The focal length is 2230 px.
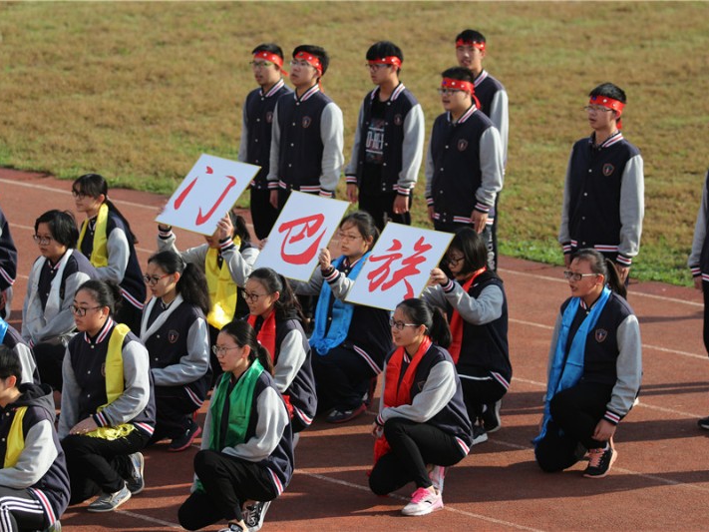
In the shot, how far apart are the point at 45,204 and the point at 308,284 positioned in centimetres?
1206

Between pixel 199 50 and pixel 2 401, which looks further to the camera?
pixel 199 50

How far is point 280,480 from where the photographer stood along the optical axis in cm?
1268

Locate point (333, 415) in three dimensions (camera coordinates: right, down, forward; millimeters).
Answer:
(-151, 1076, 16051)

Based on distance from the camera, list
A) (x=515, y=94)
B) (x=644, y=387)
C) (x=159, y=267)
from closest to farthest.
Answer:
(x=159, y=267) → (x=644, y=387) → (x=515, y=94)

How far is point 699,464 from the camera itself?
577 inches

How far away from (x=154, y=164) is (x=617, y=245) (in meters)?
16.1

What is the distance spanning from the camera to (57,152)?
1293 inches

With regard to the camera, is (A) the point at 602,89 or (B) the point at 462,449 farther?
(A) the point at 602,89

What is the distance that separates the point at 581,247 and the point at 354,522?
4461mm

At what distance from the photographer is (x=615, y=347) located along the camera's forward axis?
14.4m

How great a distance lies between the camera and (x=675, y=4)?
1943 inches

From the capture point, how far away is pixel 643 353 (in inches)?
757

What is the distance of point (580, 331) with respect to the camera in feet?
47.4

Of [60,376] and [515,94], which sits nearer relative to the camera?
[60,376]

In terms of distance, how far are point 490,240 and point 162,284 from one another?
16.5 feet

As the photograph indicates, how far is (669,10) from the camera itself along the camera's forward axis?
4857 cm

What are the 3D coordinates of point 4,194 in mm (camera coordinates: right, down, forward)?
(-4519, -927, 28780)

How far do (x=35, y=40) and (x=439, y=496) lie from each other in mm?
31543

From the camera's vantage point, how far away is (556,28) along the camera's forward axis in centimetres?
4710

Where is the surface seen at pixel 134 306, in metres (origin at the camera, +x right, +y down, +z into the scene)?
(-1.73, 0.32, 17.54)

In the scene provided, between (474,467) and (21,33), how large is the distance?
3114 centimetres

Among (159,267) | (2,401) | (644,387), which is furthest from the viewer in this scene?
(644,387)
